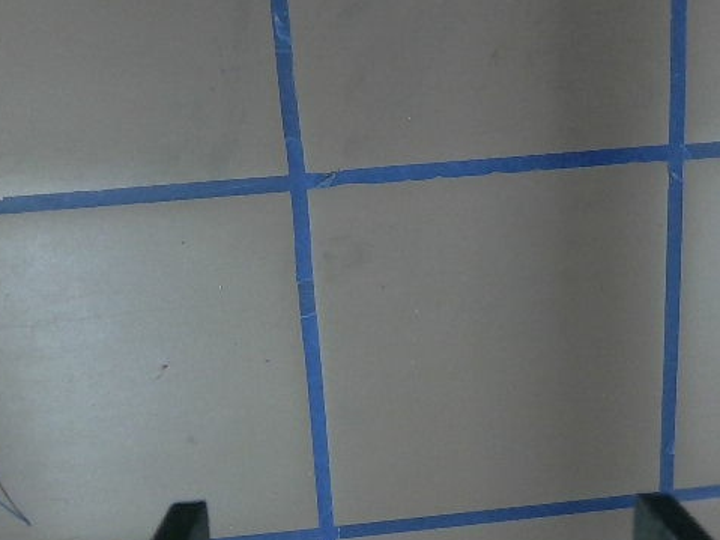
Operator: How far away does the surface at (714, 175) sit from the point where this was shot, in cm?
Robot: 44.2 cm, roughly.
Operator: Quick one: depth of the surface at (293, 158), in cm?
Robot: The depth is 42.2 cm.
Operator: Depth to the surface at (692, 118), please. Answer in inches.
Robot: The surface at (692, 118) sits about 17.0 in away.
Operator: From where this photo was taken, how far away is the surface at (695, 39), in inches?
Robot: The surface at (695, 39) sits about 16.6 in away.
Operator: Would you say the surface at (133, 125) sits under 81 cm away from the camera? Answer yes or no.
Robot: yes
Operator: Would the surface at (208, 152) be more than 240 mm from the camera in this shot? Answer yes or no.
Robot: yes
